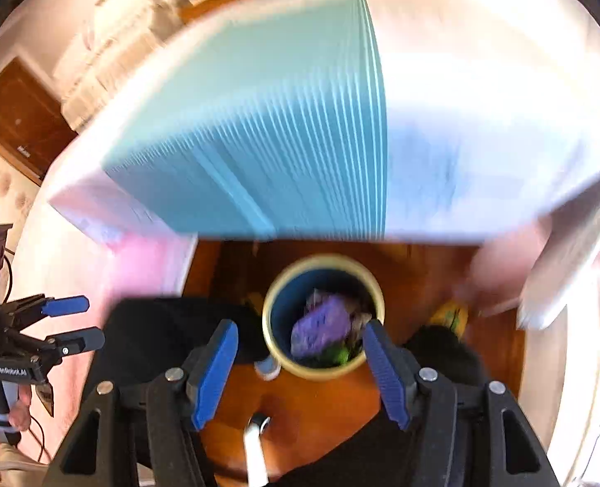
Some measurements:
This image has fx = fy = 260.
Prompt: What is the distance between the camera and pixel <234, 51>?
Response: 18.0 cm

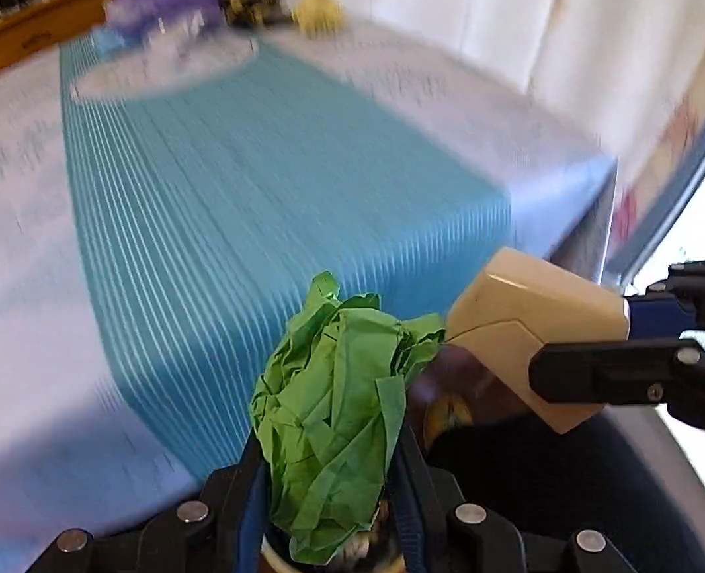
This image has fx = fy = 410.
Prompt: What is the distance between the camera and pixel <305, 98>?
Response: 28.7 cm

